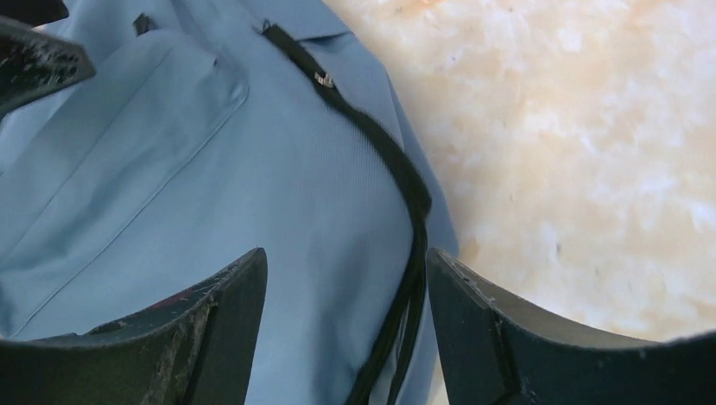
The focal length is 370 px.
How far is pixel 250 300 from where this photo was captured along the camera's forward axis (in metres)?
0.12

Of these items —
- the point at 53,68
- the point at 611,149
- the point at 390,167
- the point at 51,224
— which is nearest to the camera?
the point at 53,68

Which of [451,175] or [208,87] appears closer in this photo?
[208,87]

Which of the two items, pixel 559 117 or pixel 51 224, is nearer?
pixel 51 224

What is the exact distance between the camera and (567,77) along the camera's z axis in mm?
262

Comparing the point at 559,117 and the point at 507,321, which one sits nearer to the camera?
the point at 507,321

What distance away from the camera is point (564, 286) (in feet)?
0.79

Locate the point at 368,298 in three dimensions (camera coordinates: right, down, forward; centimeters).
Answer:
(0.5, 4.9, 19.1)

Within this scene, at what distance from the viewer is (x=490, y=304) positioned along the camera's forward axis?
90 millimetres

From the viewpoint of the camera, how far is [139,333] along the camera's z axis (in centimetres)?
6.8

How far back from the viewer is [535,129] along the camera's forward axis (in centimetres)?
26.2

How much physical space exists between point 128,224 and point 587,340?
0.23m

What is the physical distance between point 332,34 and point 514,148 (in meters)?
0.15

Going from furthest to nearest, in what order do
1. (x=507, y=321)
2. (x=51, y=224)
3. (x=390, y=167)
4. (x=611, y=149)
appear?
1. (x=611, y=149)
2. (x=51, y=224)
3. (x=390, y=167)
4. (x=507, y=321)

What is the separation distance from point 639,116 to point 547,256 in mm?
111

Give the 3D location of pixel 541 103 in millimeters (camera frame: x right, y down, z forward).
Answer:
(131, -70, 264)

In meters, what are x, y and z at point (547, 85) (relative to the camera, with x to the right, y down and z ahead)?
(0.135, -0.083, 0.265)

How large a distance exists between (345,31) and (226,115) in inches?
4.24

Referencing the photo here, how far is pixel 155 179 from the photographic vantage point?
20.9 centimetres

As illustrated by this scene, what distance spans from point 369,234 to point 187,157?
109mm

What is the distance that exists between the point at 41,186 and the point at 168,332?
0.648 ft

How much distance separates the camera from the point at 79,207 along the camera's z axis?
8.28 inches

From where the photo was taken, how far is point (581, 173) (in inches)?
9.78
